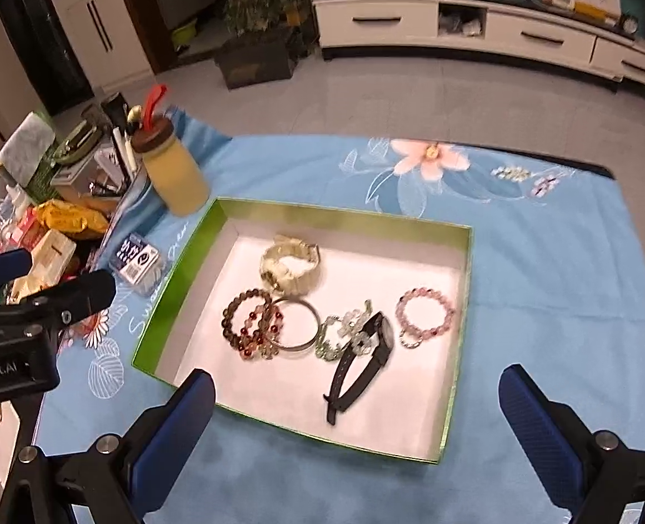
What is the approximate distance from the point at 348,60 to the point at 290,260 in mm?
1658

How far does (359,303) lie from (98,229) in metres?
0.43

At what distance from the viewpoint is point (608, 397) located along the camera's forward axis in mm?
232

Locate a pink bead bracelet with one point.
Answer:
[424,318]

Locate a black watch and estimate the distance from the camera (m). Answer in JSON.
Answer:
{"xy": [365, 361], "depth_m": 0.314}

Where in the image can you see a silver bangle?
(298, 326)

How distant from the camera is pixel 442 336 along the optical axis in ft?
1.02

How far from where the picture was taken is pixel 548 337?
285mm

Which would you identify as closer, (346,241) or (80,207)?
(346,241)

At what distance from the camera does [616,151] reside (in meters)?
1.01

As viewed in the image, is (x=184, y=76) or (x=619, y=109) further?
(x=184, y=76)

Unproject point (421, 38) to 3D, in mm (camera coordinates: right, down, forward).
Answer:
(460, -1128, 1393)

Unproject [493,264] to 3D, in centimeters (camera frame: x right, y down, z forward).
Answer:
(18.8, 0.2, 34.4)

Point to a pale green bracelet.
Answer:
[340,333]

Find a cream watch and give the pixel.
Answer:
[291, 262]

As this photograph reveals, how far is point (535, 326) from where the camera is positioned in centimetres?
29.5

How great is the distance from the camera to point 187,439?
0.296ft

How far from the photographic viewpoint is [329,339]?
1.093 ft

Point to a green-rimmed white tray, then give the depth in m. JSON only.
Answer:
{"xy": [181, 269], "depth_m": 0.336}

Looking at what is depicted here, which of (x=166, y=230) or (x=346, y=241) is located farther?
(x=166, y=230)

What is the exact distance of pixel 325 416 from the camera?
0.29m

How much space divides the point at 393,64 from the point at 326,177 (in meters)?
1.44

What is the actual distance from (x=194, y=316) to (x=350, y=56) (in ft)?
5.72
